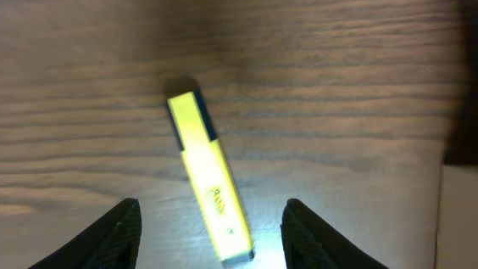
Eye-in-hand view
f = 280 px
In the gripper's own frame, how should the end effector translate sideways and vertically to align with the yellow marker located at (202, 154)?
left by 0.3 cm / down by 2.2 cm

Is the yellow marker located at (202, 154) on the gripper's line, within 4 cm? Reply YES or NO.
YES

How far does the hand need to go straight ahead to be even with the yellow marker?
7.0 cm

